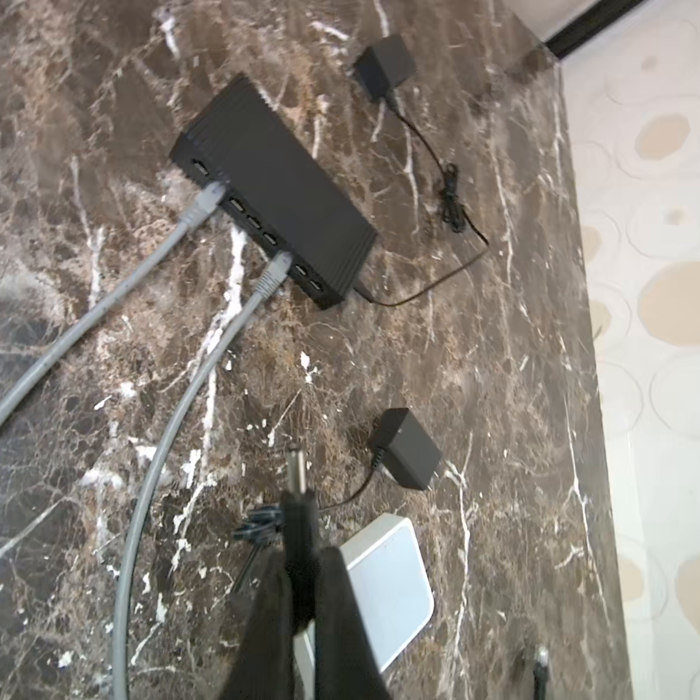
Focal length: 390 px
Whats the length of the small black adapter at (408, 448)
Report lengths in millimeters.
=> My estimate is 59 mm.
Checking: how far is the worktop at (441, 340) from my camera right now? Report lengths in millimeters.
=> I'd estimate 365 mm.
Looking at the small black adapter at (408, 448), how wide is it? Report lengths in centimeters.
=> 4.0 cm, roughly.
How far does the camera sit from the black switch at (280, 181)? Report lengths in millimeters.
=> Roughly 255 mm.
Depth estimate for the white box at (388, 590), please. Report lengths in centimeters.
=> 26.3 cm or so.
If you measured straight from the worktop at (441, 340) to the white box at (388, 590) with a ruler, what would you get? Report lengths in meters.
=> Roughly 0.201 m.
